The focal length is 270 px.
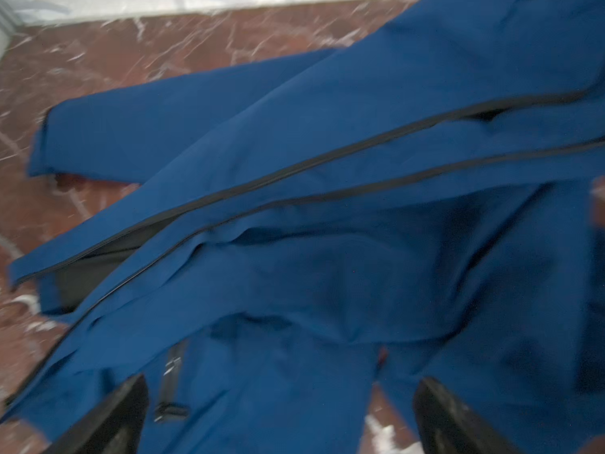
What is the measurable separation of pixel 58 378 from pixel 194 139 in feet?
0.94

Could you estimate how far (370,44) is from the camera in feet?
0.95

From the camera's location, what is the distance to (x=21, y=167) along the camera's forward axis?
0.38 metres

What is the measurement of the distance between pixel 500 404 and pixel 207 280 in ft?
0.77

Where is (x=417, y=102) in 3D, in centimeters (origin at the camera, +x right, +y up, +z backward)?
(10.2, 10.4, -25.8)

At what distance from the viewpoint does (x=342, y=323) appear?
0.24 m

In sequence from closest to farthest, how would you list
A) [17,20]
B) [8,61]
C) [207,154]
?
[207,154] → [8,61] → [17,20]

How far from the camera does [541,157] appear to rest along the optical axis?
8.68 inches

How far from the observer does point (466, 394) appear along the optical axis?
20.6cm

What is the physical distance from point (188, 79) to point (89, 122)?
5.97 inches

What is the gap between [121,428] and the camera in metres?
0.07

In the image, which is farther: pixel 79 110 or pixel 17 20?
pixel 17 20

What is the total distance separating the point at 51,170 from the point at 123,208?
18.3 cm

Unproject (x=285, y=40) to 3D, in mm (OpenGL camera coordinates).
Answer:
(-28, 259, -408)

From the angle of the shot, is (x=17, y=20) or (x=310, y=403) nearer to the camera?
(x=310, y=403)

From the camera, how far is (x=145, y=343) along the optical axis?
0.738ft

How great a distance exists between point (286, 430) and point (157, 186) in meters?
0.25

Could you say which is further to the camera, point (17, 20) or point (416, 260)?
point (17, 20)

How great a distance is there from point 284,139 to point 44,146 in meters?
0.35

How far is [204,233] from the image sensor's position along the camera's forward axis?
0.24 metres

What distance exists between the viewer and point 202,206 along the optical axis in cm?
25.5

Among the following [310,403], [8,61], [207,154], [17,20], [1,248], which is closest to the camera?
[310,403]

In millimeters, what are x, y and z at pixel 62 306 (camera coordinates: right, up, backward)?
(-280, -87, -289)
